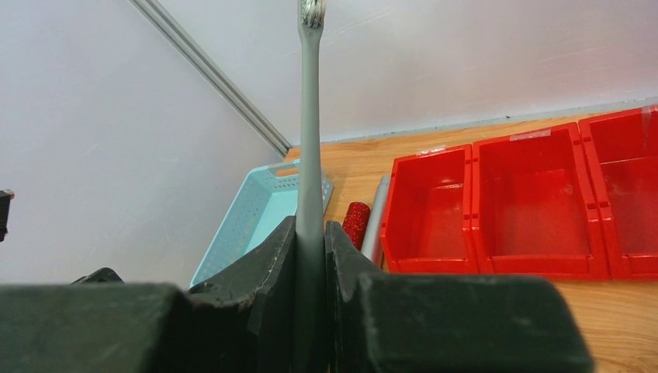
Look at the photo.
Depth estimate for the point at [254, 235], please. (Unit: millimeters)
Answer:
The camera is 759 millimeters from the point at [254, 235].
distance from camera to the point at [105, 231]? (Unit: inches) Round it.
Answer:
I'd say 25 inches.
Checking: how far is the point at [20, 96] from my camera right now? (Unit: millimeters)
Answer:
Depth: 544 millimeters.
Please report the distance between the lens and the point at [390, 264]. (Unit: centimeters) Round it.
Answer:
46 centimeters.
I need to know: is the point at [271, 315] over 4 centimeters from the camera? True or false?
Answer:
True.
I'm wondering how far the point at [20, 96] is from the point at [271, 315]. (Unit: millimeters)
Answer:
701 millimeters or so.
